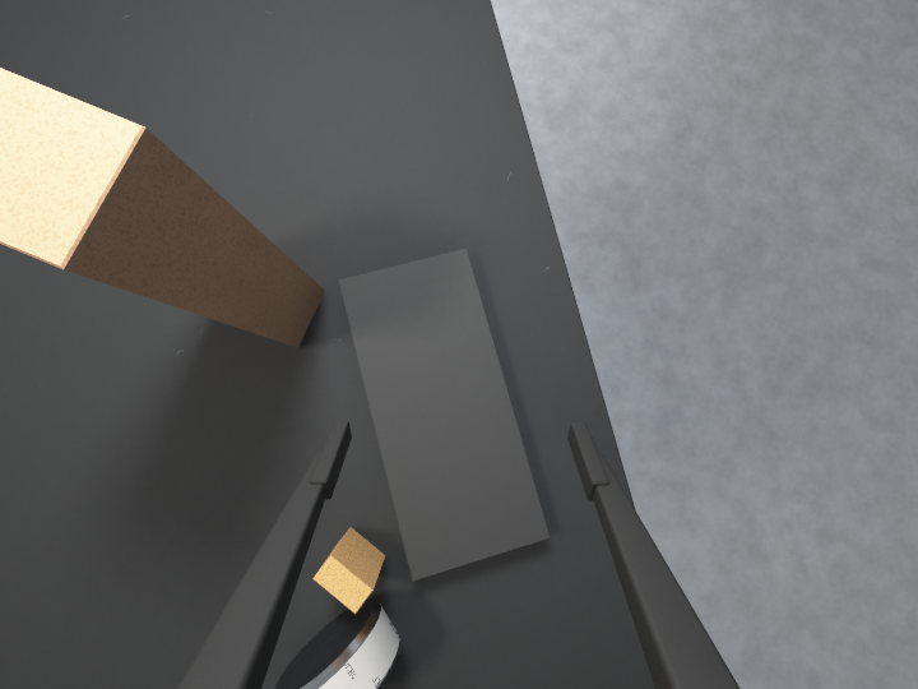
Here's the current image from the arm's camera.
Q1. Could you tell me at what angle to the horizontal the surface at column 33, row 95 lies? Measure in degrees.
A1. 0

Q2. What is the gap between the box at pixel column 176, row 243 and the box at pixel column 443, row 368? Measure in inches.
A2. 0.7

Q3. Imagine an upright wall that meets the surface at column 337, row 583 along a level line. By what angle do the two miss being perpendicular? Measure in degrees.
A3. 0

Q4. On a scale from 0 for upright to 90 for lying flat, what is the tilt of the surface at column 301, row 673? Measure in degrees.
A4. 0

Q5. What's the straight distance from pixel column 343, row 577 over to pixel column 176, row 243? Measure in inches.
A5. 9.1

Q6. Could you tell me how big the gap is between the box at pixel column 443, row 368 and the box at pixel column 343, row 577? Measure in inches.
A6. 0.8

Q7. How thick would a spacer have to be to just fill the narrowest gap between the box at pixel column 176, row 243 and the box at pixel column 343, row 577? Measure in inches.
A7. 6.3

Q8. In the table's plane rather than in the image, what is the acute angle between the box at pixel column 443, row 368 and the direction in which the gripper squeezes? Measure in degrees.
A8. 74

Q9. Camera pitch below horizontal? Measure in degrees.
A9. 82

